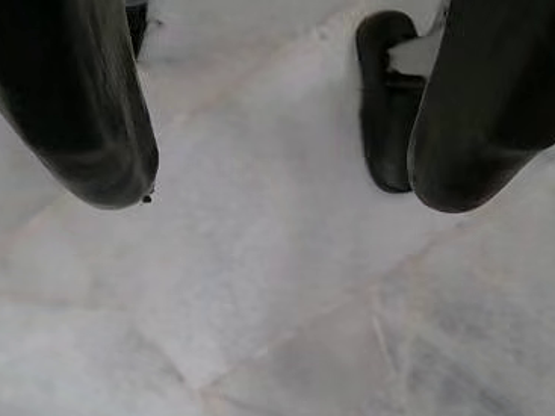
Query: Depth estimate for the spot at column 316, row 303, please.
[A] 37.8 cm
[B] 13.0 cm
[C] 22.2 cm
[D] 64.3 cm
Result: [D]
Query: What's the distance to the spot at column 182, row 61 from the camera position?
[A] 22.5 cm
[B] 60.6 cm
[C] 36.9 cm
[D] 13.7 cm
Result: [B]
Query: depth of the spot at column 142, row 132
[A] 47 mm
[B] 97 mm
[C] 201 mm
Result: [B]
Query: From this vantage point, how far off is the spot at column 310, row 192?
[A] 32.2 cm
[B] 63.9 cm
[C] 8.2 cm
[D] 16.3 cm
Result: [B]
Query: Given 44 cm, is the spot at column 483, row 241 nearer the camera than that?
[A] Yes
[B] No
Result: [B]
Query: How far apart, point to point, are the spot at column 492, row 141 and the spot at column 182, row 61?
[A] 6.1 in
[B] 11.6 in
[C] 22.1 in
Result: [C]
